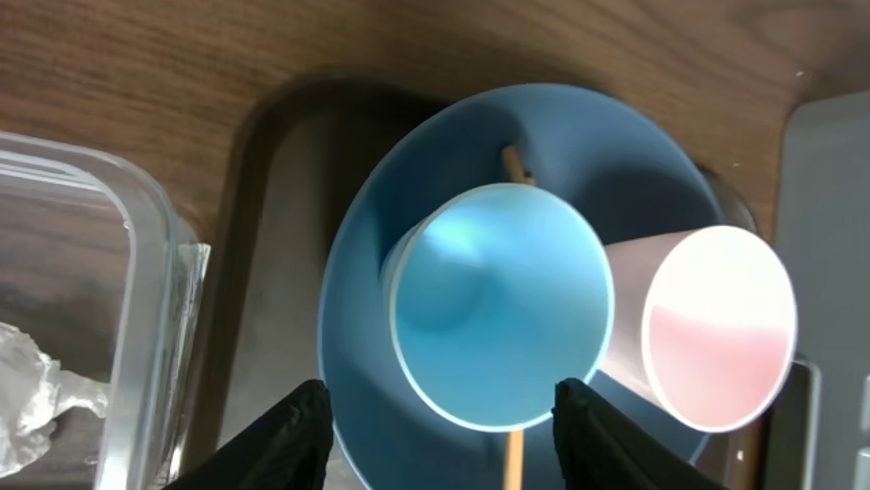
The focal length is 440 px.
- How far is the pink cup located at (712, 327) from the end of the gripper fingers in meters? Tell me briefly.
- 0.143 meters, roughly.
- How big is the gap between the gripper tips and the light-blue cup located at (496, 300) in meters? Answer in a sentence.
- The gap is 0.118 meters.
- How far must the arm move sideways so the gripper is aligned with the blue plate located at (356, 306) in meters? Tell me briefly.
- Should be 0.035 meters left.
